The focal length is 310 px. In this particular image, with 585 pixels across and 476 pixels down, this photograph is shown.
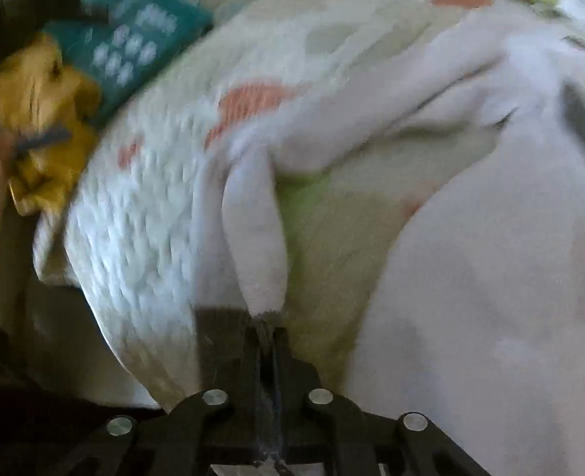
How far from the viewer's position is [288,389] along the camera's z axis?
0.08 metres

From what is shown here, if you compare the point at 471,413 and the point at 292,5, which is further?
the point at 292,5

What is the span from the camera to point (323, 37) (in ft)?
0.83

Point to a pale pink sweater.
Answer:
(488,261)

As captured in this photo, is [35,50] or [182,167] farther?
[35,50]

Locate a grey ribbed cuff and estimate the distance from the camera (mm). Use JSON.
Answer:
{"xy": [225, 326], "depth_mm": 142}

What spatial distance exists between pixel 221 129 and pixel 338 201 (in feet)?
0.40

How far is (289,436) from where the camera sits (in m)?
0.07

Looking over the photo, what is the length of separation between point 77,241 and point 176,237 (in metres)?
0.13

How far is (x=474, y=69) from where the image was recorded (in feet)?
0.50

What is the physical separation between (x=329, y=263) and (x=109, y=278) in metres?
0.16

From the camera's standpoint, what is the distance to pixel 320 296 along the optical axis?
0.448 ft

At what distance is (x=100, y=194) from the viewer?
0.23 meters

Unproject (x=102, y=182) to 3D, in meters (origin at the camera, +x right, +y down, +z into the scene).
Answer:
(-0.175, -0.055, 0.242)

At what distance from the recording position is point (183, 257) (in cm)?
17.1

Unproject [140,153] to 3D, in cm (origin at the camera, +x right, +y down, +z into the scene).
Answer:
(-13.3, -7.7, 24.1)

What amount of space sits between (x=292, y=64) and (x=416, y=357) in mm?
246

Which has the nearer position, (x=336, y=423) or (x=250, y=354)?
(x=336, y=423)

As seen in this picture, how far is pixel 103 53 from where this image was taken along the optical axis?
30.0 centimetres
